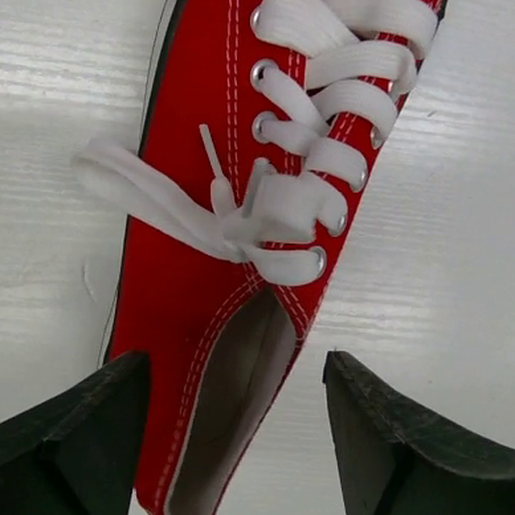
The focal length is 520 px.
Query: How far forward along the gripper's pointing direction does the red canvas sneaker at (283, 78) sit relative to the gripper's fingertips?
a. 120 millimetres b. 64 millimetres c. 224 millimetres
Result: b. 64 millimetres
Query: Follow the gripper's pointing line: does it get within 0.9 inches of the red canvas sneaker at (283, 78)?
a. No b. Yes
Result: a. No
